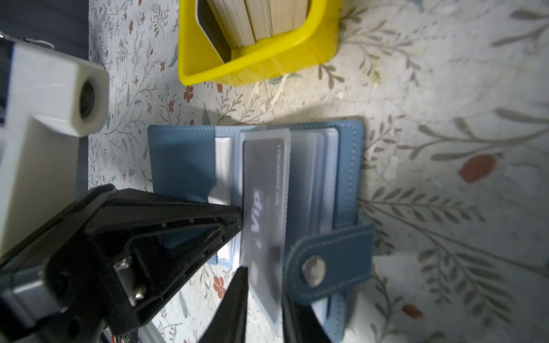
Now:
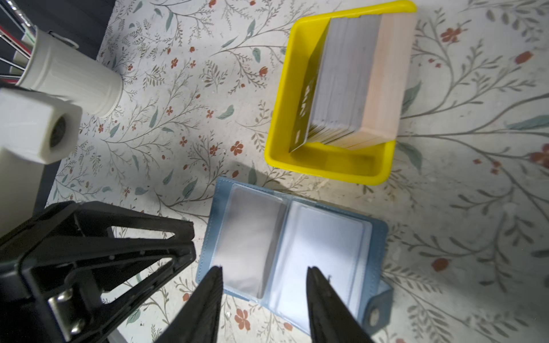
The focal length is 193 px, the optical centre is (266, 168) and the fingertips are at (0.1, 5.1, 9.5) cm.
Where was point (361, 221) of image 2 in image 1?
[320, 131]
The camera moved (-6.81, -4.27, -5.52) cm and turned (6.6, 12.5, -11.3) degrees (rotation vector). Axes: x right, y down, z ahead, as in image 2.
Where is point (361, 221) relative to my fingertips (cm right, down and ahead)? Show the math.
Same point in image 1: (320, 131)
Lens distortion: small
Without the rotation = (320, 131) rotated by (-6.6, -12.5, 11.3) degrees = (280, 161)
Shift in x = 280 − 361 = -81 px
Pixels from centre = 280 − 266 = 14 px
Depth = (focal length × move right − pixels from centre × move ahead) ÷ shift = (193 × (-6.81) − 14 × (-5.52)) ÷ (-81) = (-1314.33 − (-77.28)) ÷ (-81) = -1237.05 ÷ (-81) = 15.3 cm
Right of the camera ≈ 7.5 cm
Down from the camera ≈ 3.9 cm
From the fingertips = (right, down, depth) − fingertips = (7.5, 3.9, 15.3) − (0.1, 5.1, 9.5) = (7.4, -1.2, 5.8) cm
If I closed now, would that point be between the fingertips? no
